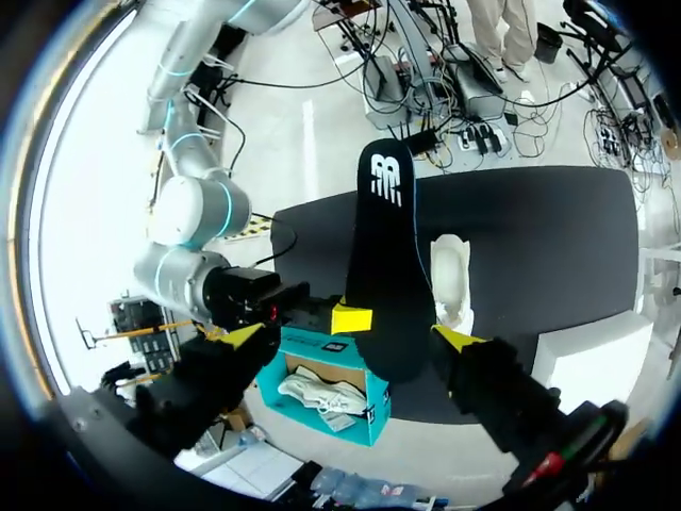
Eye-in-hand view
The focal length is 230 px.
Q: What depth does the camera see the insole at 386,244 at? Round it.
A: about 21cm
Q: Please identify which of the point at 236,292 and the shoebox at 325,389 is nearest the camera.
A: the point at 236,292
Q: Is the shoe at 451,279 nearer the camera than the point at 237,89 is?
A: yes
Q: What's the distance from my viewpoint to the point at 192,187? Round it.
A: about 25cm
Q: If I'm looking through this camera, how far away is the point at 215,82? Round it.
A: about 203cm
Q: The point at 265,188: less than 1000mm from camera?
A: no
